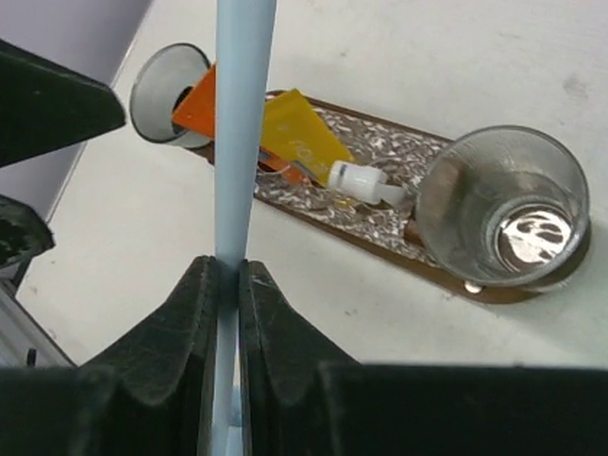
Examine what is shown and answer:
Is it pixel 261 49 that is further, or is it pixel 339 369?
pixel 261 49

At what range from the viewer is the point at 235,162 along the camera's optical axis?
0.136m

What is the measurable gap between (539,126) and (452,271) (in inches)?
7.28

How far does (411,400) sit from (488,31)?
1.573ft

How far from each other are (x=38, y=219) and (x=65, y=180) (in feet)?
2.070

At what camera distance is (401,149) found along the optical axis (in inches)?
14.71

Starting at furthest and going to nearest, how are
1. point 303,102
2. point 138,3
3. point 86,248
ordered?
point 138,3 → point 86,248 → point 303,102

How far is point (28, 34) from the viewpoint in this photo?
630 millimetres

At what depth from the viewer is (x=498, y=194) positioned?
351mm

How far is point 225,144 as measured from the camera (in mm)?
135

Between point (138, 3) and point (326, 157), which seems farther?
point (138, 3)

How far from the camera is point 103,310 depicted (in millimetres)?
615

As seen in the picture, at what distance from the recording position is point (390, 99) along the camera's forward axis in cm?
49.3

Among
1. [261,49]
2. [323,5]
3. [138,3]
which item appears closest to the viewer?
[261,49]

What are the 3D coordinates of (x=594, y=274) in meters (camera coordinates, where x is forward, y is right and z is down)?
(0.396, 0.189, 0.030)

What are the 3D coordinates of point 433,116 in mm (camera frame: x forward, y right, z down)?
(471, 103, -90)

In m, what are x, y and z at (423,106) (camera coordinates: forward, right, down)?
(0.477, 0.097, -0.100)

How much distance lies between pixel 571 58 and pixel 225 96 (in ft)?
1.228

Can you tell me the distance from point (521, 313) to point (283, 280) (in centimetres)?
19.4

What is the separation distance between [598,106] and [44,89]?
37.9 centimetres

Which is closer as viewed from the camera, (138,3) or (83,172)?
(83,172)

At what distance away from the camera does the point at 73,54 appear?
2.248 feet

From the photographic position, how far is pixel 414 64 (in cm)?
48.7
